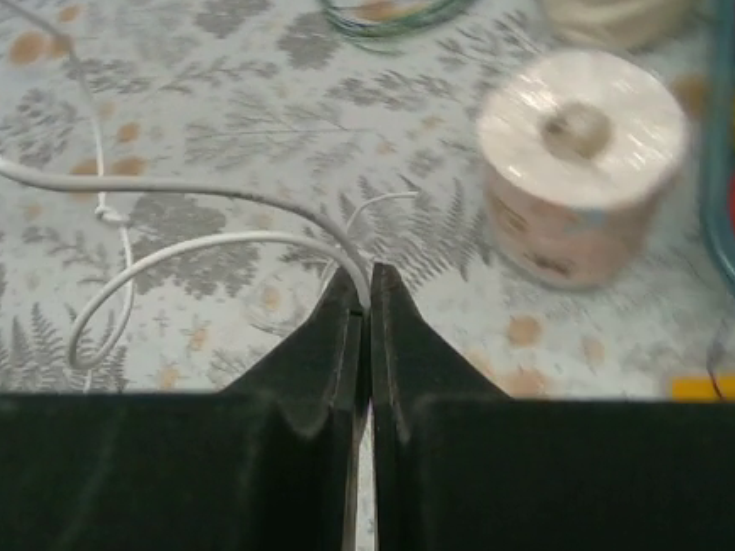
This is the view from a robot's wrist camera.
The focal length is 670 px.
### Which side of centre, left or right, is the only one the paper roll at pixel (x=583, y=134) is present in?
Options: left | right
right

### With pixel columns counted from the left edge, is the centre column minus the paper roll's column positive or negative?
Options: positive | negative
negative

